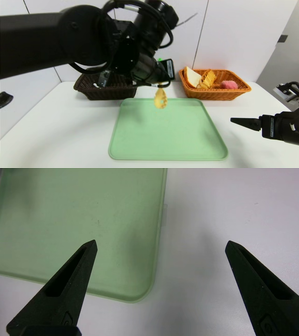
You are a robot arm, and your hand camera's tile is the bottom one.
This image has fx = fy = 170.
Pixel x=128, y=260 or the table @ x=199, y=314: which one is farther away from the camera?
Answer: Pixel x=128, y=260, I'd say.
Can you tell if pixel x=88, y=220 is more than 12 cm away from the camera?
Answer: yes
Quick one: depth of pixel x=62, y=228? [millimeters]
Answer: 295 mm or so.
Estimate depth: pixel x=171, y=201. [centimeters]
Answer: 24 cm or so.
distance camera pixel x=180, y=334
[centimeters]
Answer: It's roughly 21 cm from the lens.
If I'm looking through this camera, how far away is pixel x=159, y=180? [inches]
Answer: Approximately 10 in.
